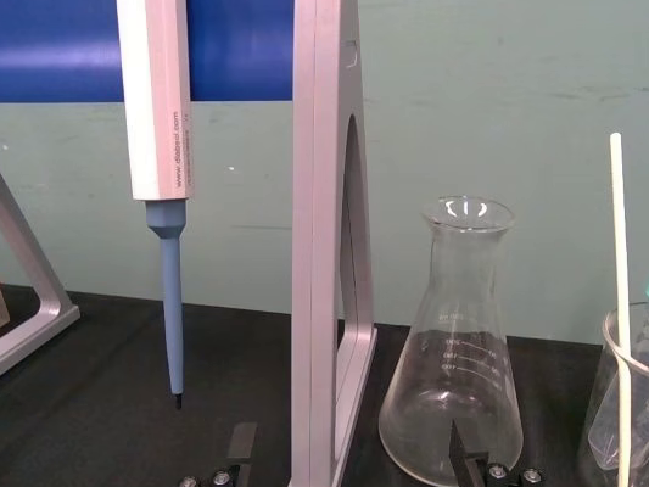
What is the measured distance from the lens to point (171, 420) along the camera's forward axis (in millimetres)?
315

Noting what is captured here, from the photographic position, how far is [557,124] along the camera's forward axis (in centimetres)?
54.7

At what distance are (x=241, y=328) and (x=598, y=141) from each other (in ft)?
1.46

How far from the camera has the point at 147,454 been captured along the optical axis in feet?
0.95

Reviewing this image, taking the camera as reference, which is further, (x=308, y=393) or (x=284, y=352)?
(x=284, y=352)

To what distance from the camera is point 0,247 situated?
891mm

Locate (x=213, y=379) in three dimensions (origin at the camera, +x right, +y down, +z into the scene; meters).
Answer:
(-0.083, 0.102, 0.353)

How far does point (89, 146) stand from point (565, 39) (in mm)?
660

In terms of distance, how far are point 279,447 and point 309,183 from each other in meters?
0.17

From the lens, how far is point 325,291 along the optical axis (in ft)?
0.73

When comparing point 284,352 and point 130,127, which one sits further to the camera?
point 284,352

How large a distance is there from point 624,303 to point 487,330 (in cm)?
7.2

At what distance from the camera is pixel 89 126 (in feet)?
2.39

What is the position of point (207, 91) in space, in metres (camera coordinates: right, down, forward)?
(-0.056, -0.072, 0.233)

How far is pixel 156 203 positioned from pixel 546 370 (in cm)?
28.8

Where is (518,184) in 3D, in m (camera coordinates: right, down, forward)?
(0.235, -0.071, 0.584)

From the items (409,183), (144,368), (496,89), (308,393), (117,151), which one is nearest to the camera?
(308,393)

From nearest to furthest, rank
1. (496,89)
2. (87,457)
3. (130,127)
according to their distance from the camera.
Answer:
(130,127), (87,457), (496,89)

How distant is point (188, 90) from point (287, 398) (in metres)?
0.21

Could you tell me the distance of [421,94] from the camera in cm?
57.5

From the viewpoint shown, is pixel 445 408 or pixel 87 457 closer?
pixel 445 408

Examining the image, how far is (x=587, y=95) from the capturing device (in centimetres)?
52.8

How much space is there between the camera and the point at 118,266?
2.721ft
